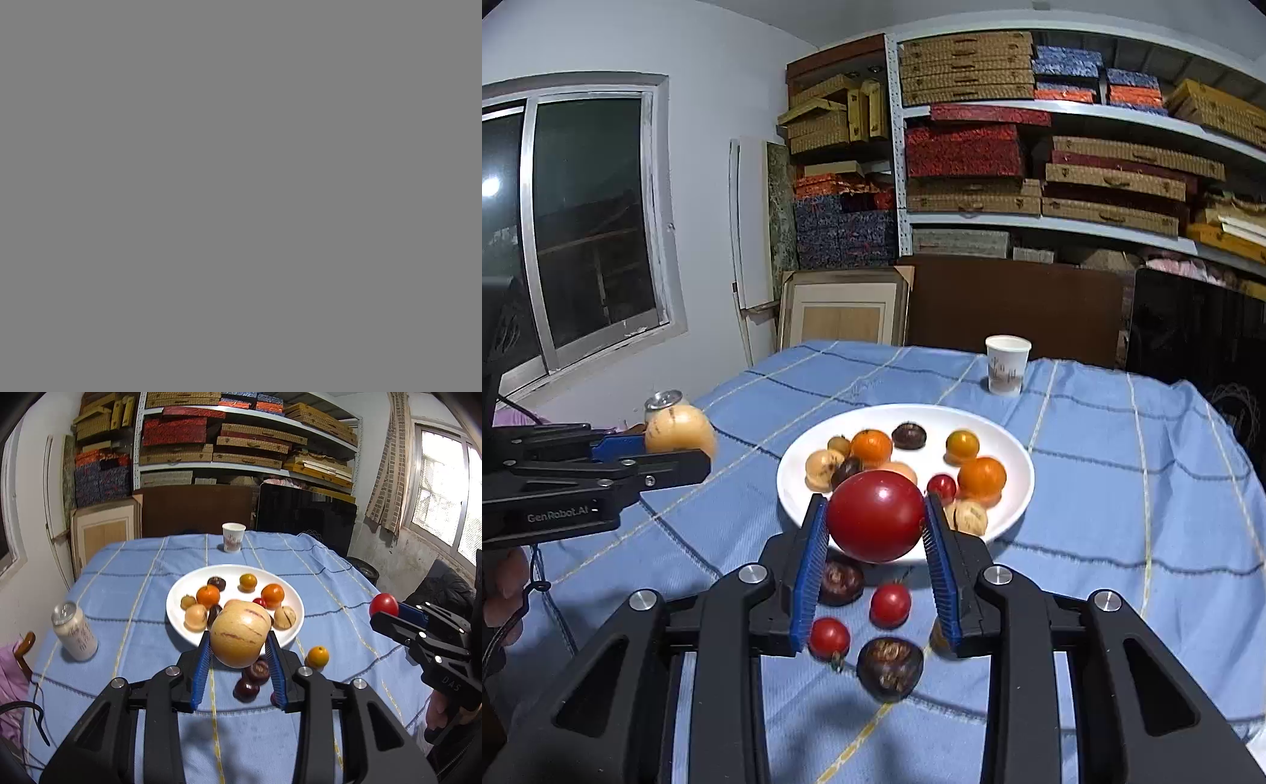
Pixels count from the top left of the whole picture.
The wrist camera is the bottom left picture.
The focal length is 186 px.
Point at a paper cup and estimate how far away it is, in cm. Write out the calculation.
Position in the image: (233, 537)
Edge pixels: (223, 537), (243, 537)
Apparent size = 243 - 223 = 20 px
Physical size: about 6.1 cm
Distance from the camera = focal length * physical size / apparent size = 186 * 6.1 / 20 = 56.7 cm
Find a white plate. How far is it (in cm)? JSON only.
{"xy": [181, 615], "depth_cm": 32.1}
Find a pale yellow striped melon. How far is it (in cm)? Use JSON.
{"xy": [239, 633], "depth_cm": 9.5}
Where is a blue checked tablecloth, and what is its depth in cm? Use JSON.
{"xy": [136, 588], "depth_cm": 39.2}
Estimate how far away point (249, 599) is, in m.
0.396
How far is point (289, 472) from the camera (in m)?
1.236
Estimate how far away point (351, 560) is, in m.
1.452
